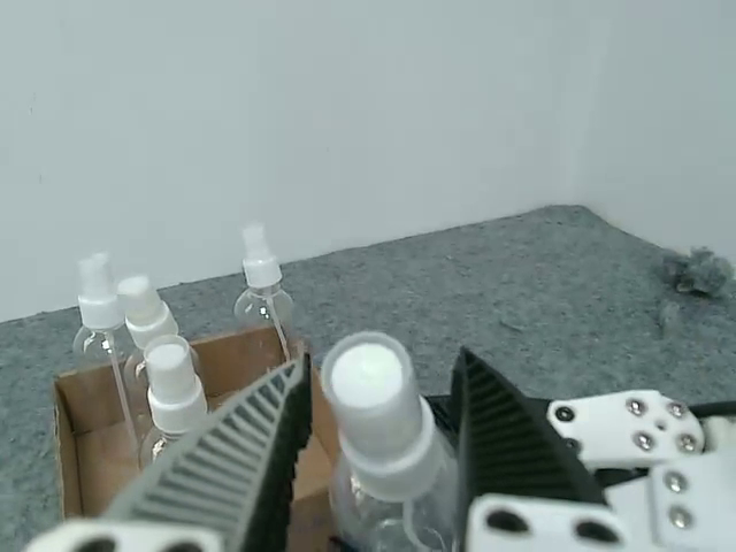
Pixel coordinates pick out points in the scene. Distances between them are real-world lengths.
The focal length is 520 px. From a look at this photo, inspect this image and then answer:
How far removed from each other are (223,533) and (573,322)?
560 millimetres

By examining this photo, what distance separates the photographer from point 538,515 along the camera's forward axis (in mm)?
72

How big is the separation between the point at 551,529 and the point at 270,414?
2.21 inches

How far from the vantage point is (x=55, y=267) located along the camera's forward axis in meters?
0.57

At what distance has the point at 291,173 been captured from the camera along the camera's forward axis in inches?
25.34

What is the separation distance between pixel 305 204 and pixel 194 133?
0.16 m

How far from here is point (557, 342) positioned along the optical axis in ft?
1.78

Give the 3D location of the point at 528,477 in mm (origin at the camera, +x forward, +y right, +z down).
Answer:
(85, 27, 32)

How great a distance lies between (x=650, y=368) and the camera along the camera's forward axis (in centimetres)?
51.4

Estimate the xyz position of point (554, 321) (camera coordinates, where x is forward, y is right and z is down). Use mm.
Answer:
(576, 210, 44)

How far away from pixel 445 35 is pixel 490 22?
6.7 cm

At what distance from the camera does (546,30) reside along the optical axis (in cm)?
70.3

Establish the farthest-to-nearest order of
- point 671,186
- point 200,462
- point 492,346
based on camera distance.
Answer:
point 671,186 > point 492,346 > point 200,462

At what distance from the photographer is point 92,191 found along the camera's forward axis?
1.789 feet

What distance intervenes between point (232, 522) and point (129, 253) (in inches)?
22.80

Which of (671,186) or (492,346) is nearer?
(492,346)

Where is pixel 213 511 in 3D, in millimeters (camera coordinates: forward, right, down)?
(80, -23, 35)

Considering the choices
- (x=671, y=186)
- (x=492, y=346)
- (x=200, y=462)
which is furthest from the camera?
(x=671, y=186)

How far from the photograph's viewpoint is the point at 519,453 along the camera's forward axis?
0.09 meters

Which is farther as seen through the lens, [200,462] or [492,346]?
[492,346]

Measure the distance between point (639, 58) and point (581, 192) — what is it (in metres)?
0.22

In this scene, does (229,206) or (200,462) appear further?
(229,206)

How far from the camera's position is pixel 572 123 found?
807 mm
